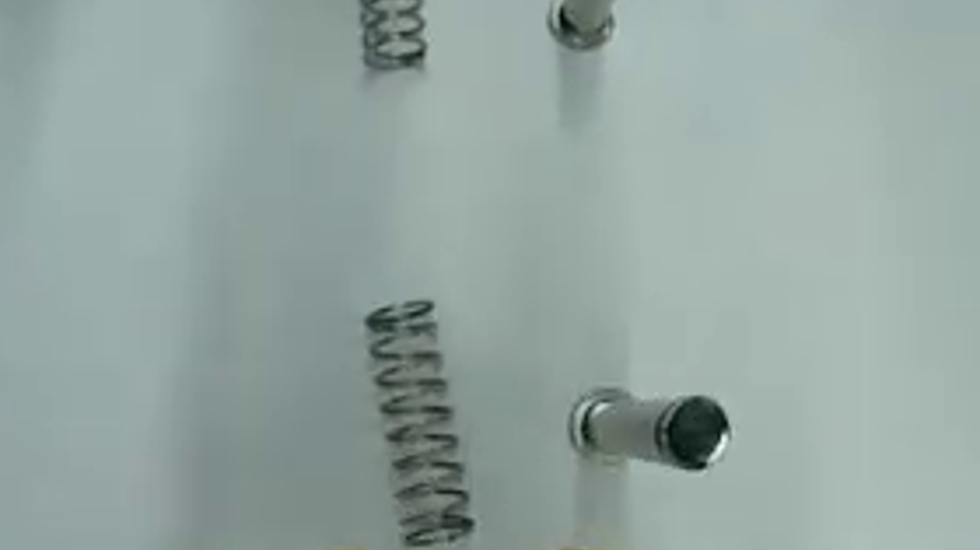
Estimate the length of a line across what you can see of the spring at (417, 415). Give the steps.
Actual size ~ 5.2 cm
Opposite edges: (399, 306), (438, 541)
Apparent size = sqrt((438 - 399)**2 + (541 - 306)**2) = 238 px
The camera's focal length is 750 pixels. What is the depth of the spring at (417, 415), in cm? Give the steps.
Distance from the camera = focal length * actual size / apparent size = 750 * 5.2 / 238 = 16.4 cm
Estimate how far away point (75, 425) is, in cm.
15.5
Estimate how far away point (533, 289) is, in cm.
16.6
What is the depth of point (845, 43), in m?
0.185
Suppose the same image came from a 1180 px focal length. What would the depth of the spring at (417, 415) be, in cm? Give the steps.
Distance from the camera = focal length * actual size / apparent size = 1180 * 5.2 / 238 = 25.8 cm
